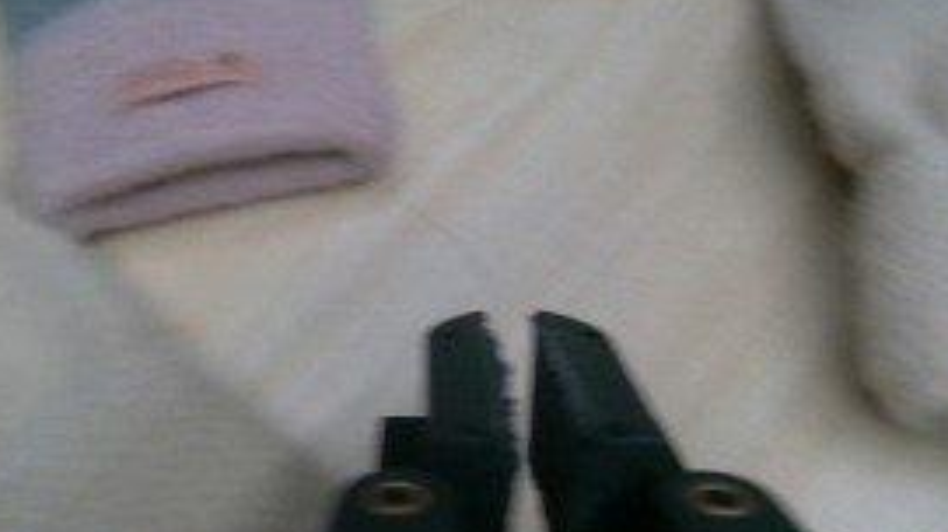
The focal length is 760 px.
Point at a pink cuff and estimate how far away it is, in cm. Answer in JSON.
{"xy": [204, 99], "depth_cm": 15.7}
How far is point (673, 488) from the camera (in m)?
0.073
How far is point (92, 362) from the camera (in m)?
0.152
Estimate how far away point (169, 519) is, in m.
0.138
